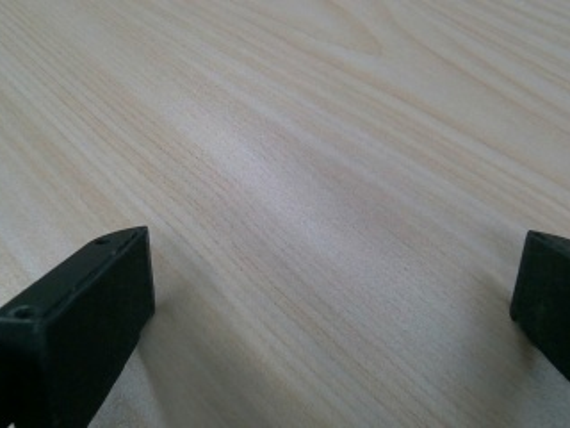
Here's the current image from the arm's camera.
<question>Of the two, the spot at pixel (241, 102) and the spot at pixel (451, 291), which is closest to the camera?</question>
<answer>The spot at pixel (451, 291)</answer>
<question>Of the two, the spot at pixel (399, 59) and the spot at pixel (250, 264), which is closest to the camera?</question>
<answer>The spot at pixel (250, 264)</answer>
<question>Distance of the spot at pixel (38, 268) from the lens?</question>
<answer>10.5 centimetres</answer>
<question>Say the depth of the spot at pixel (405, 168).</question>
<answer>11.7 centimetres</answer>
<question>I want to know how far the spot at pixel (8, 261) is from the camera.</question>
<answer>10.6 centimetres</answer>
